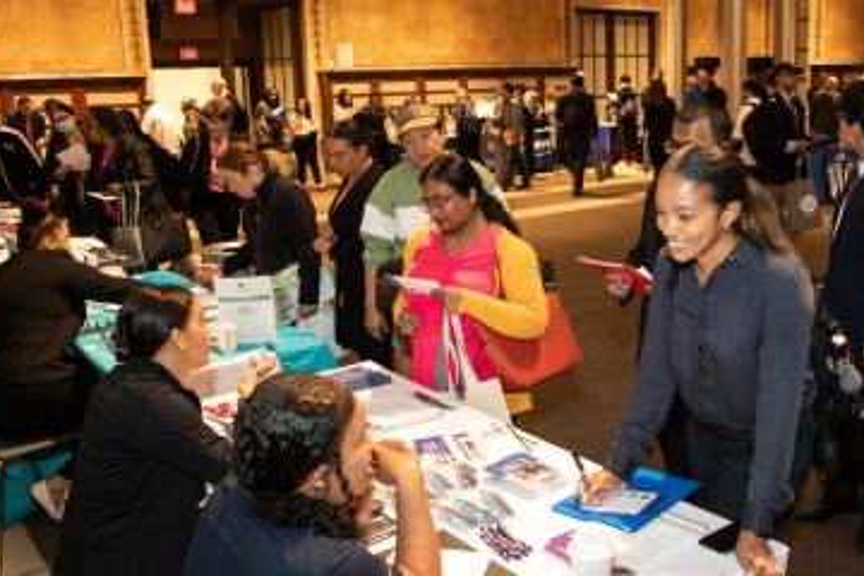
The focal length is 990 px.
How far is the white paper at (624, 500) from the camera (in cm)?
214.1
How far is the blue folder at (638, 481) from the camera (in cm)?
215.0
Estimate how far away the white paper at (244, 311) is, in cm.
355.3
